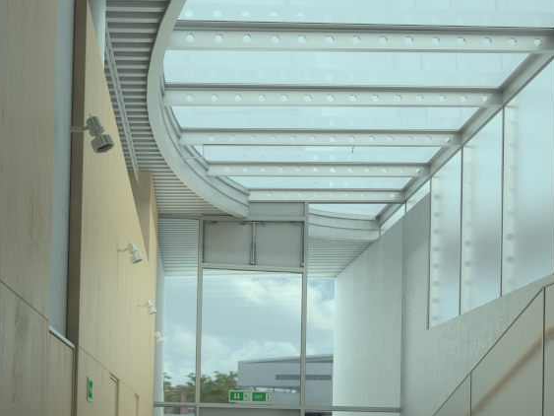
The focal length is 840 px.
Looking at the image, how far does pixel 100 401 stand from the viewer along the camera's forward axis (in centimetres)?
610

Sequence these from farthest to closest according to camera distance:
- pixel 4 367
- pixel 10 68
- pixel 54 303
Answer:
pixel 54 303, pixel 10 68, pixel 4 367

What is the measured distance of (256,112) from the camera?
1242cm

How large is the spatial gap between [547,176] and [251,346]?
24.0ft

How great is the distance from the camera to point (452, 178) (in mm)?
13837

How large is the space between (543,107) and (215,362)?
25.6 ft

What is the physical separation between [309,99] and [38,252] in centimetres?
856

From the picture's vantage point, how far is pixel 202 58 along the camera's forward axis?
10.6 metres

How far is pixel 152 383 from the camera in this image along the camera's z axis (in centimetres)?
1431

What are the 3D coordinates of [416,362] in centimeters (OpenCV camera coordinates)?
(251, 271, 1481)

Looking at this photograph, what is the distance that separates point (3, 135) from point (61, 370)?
1778mm

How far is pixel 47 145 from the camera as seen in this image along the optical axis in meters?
3.97

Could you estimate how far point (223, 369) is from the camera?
1553cm

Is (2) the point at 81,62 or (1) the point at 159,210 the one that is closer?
(2) the point at 81,62

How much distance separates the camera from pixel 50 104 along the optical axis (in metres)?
4.07

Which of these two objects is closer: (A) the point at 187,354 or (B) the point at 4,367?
(B) the point at 4,367

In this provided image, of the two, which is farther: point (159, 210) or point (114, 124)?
point (159, 210)

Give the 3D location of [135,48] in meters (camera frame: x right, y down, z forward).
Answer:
(-1.40, -1.51, 9.03)

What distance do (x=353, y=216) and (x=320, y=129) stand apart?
12.2 feet

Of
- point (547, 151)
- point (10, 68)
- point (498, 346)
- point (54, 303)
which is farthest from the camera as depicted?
point (547, 151)

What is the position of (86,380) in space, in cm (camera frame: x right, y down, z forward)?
(-122, 107, 525)

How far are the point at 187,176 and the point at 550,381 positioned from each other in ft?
28.3

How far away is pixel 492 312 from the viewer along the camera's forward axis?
1127 cm
